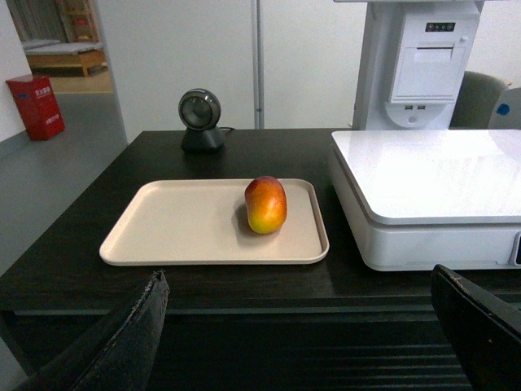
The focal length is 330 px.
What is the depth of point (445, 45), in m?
0.553
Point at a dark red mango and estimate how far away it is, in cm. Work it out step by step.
Position in the image: (266, 204)
Edge pixels: (245, 207), (287, 202)
Apparent span = √((287 − 245)² + (207 − 202)²) = 42 px
True span ≈ 5.8 cm
Distance = focal length × true span / apparent span = 330 × 5.8 / 42 = 45.6 cm
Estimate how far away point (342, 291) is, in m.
0.380
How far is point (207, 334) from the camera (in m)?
0.383
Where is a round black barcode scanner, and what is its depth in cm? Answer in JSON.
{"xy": [202, 120], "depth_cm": 71.4}
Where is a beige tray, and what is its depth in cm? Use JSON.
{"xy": [179, 225], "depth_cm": 49.0}
